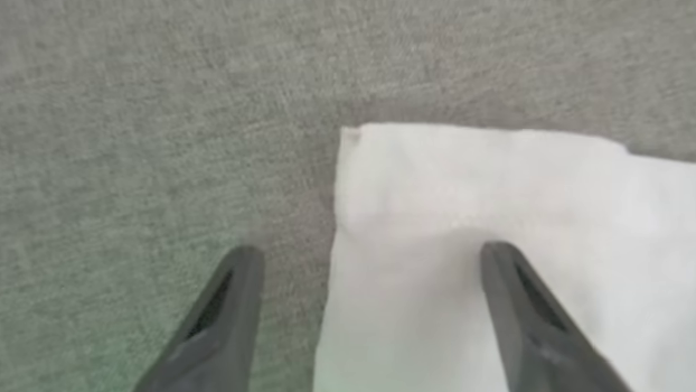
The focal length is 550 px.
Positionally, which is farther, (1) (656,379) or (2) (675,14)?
(2) (675,14)

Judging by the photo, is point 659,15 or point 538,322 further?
point 659,15

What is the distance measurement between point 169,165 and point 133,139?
0.037 ft

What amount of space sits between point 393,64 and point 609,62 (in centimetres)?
6.4

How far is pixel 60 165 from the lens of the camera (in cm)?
14.0

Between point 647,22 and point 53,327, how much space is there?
18.0cm

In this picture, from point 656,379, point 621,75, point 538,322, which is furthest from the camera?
point 621,75

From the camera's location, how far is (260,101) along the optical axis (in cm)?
14.6

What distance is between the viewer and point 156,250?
0.139m

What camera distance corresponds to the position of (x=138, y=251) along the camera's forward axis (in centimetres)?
13.8

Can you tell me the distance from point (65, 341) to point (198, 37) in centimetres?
8.1

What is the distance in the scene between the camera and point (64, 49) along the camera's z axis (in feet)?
0.467

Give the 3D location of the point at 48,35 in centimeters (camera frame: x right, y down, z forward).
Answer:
(-7.6, -4.1, 14.2)

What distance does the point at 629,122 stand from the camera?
0.153 metres

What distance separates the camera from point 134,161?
0.464 ft

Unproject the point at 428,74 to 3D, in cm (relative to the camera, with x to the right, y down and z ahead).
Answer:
(2.2, -3.3, 14.9)

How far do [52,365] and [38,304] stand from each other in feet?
0.048

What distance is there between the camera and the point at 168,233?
0.140m

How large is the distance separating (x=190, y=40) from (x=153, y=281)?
0.062 metres

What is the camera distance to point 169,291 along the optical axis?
13.7 cm

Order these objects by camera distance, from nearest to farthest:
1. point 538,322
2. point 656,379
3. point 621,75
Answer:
1. point 538,322
2. point 656,379
3. point 621,75

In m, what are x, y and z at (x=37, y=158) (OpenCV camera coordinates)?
(-0.076, -0.009, 0.140)
